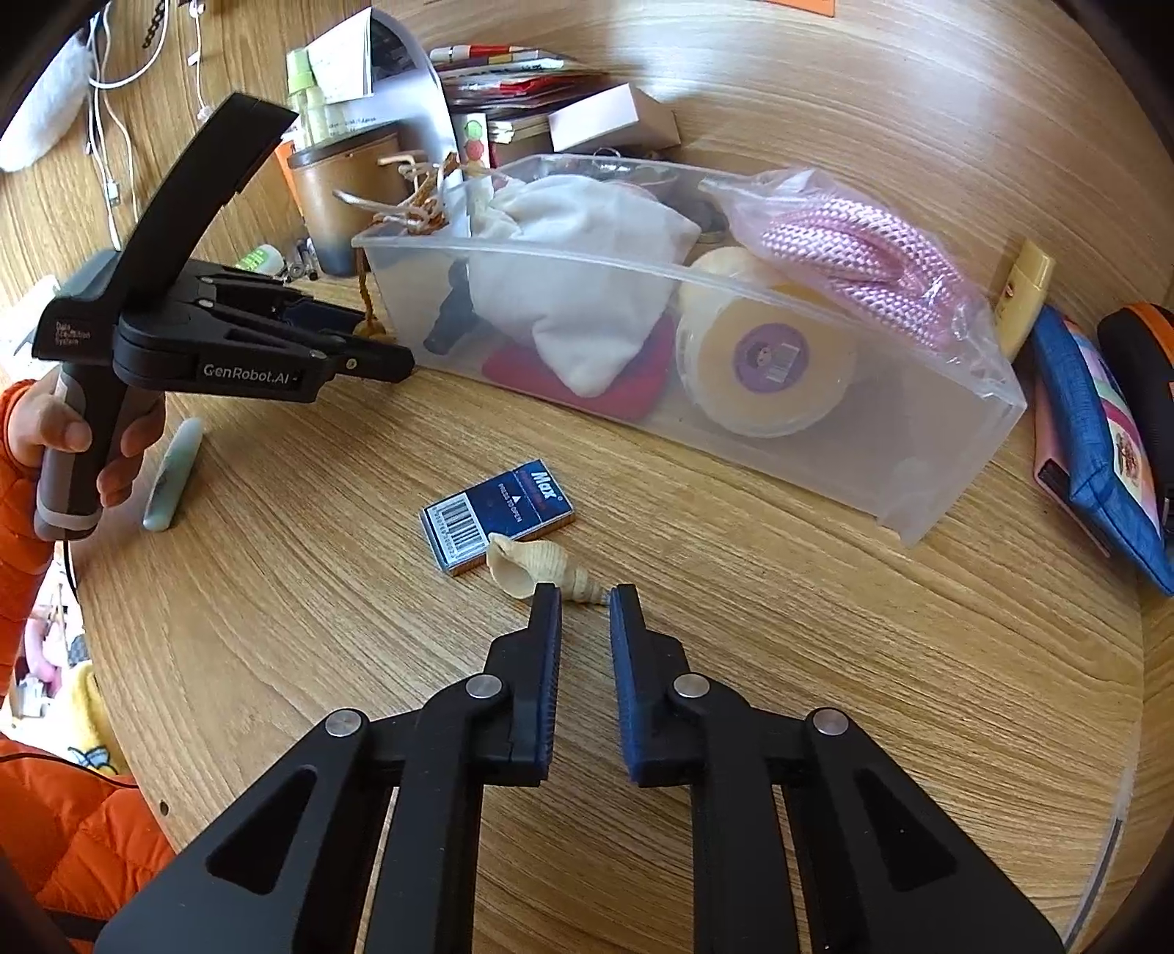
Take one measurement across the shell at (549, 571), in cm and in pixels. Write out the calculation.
Real span ≈ 3.2 cm
Opposite edges: (487, 564), (590, 576)
Apparent span = √((590 - 487)² + (576 - 564)²) = 104 px
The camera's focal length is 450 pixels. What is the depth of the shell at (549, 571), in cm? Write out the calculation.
Distance from the camera = focal length · real span / apparent span = 450 · 3.2 / 104 = 13.8 cm
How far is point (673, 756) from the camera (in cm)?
6.3
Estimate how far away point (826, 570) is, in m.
0.140
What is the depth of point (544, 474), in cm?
16.1
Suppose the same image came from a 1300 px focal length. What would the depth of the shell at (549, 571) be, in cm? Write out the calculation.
Distance from the camera = focal length · real span / apparent span = 1300 · 3.2 / 104 = 40.0 cm
